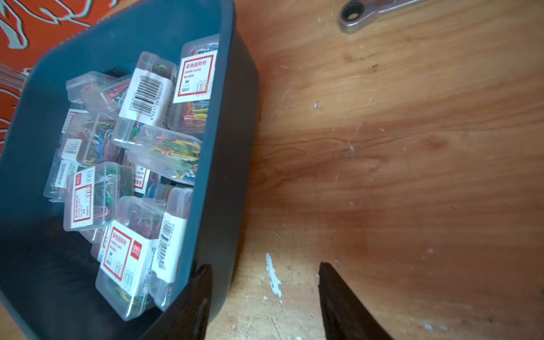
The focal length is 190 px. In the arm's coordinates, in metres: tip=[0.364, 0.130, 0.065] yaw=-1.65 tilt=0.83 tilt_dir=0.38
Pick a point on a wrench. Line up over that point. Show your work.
Wrench: pixel (359, 12)
Going straight down, the gripper lands at: (297, 258)
Gap right in the picture ≈ 0.060 m
Gap up in the picture ≈ 0.170 m
Picture right, in the arm's axes = (cos(yaw), sin(yaw)) = (cos(-1.65), sin(-1.65)) = (-0.079, -0.997)
Picture up, in the arm's axes = (-sin(yaw), cos(yaw)) = (0.997, -0.079)
Move = gap right × picture right + gap up × picture up = 0.060 × (-0.079, -0.997) + 0.170 × (0.997, -0.079) = (0.165, -0.073) m
Goal = tip + move = (0.364, 0.130) + (0.165, -0.073) = (0.529, 0.057) m
Length of the move = √(0.165² + (-0.073)²) = 0.180 m
Already lined up (within 0.02 m)? 0.180 ≥ 0.02, so no
